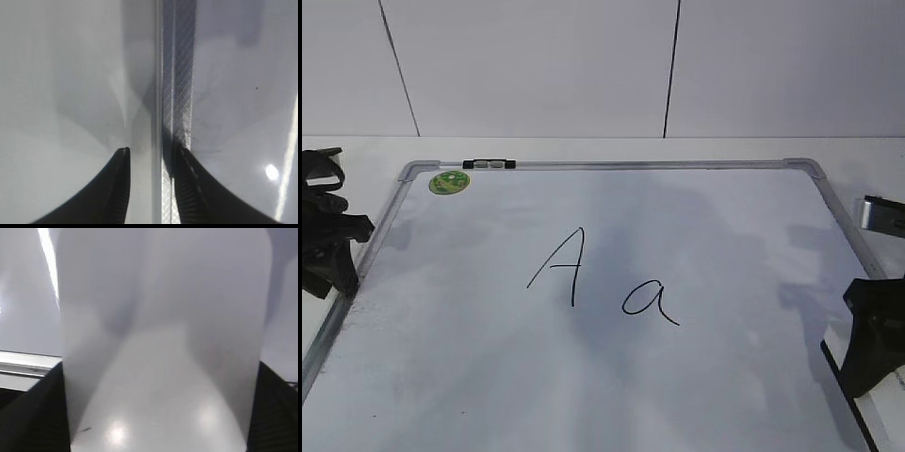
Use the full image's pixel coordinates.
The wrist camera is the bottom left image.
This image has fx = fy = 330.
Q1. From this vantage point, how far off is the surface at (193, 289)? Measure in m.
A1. Approximately 0.090 m

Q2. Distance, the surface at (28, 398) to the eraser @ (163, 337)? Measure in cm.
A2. Approximately 4.0 cm

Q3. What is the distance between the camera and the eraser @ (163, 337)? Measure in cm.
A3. Approximately 9.6 cm

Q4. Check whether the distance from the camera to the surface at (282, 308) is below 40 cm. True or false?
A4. True

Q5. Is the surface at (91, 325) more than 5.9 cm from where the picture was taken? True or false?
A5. True

